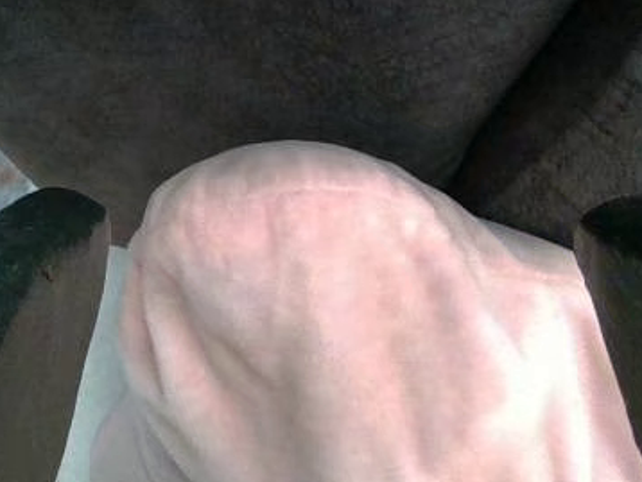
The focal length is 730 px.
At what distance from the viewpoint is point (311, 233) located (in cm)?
18.6

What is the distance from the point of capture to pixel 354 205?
0.190 meters

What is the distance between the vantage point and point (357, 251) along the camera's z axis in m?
0.188

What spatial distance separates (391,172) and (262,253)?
0.143 feet

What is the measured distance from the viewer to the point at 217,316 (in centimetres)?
19.3

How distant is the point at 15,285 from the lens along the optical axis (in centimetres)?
7.0

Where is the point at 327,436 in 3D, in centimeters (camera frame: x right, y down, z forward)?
(0.2, 5.1, 19.7)

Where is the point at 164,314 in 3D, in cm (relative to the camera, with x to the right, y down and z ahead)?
(-4.4, 2.0, 20.2)

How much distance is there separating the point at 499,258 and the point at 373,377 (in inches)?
2.02

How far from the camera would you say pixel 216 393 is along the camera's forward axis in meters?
0.203

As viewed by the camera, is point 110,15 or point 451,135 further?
point 451,135

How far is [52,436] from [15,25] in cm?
15.6

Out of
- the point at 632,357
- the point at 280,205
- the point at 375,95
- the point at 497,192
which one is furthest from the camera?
the point at 497,192

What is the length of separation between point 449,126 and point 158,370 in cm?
11.7

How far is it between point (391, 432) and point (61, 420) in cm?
12.6

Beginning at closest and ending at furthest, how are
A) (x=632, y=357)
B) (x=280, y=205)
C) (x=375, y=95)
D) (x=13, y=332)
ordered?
1. (x=13, y=332)
2. (x=632, y=357)
3. (x=280, y=205)
4. (x=375, y=95)

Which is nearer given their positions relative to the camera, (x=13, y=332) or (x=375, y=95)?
(x=13, y=332)

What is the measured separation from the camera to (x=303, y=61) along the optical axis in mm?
199

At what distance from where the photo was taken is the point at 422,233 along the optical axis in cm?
19.6

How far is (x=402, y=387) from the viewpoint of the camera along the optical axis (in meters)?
0.194

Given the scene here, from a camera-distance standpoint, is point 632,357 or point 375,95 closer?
point 632,357

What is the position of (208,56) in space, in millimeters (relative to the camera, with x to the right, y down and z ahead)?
(-32, -52, 200)
